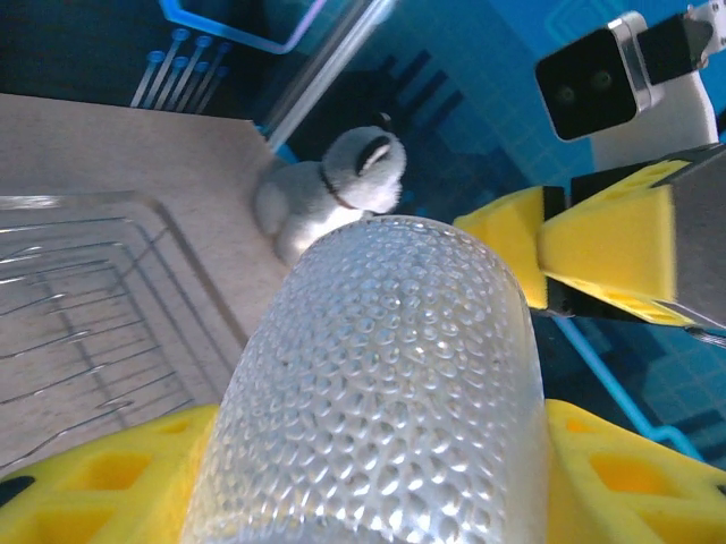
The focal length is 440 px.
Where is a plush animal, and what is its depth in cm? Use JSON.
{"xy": [335, 187], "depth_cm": 58.7}
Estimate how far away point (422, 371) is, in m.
0.07
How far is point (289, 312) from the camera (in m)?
0.08
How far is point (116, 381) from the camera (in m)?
0.39
